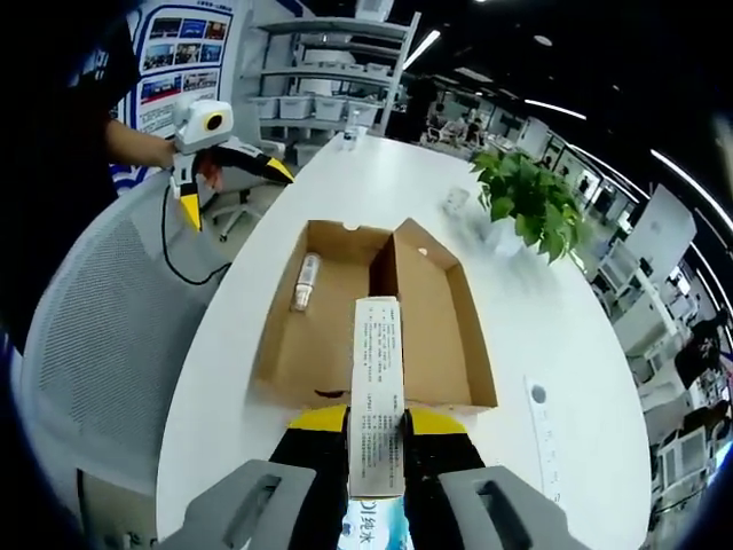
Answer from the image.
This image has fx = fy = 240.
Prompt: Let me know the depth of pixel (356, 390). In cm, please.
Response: 11.7 cm.

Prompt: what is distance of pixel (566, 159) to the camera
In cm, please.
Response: 389.8 cm.

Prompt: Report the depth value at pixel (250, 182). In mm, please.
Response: 1318 mm.

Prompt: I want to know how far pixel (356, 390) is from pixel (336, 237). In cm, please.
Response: 34.5 cm.

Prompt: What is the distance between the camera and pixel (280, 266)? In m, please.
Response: 0.427 m.

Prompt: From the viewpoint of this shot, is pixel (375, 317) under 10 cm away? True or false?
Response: False.

